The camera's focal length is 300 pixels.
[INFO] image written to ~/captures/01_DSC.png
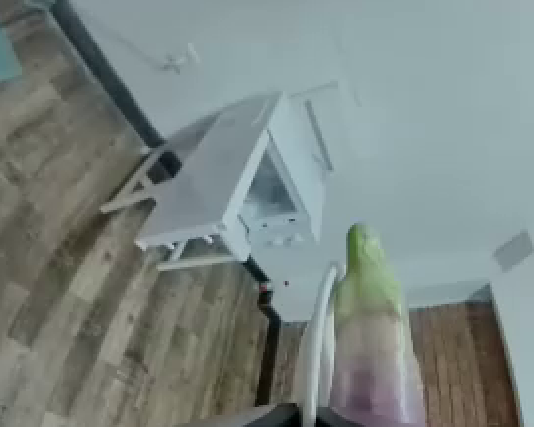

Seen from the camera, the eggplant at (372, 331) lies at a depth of 103mm.
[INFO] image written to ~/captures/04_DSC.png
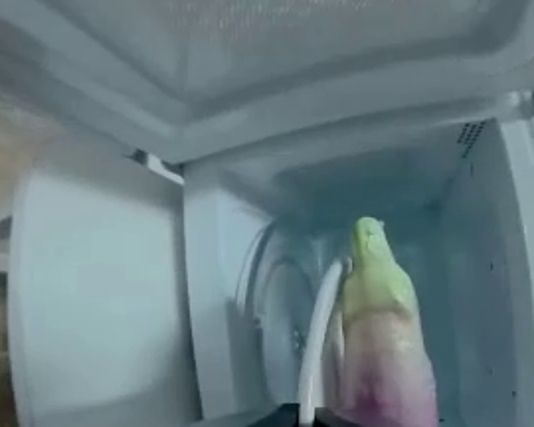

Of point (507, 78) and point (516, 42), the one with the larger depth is point (507, 78).
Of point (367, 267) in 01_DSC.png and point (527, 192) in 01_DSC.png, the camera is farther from point (527, 192) in 01_DSC.png.
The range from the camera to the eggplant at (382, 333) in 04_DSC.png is 102mm.
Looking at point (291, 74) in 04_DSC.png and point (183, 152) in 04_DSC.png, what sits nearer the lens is point (291, 74) in 04_DSC.png.
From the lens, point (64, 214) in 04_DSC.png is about 142mm away.
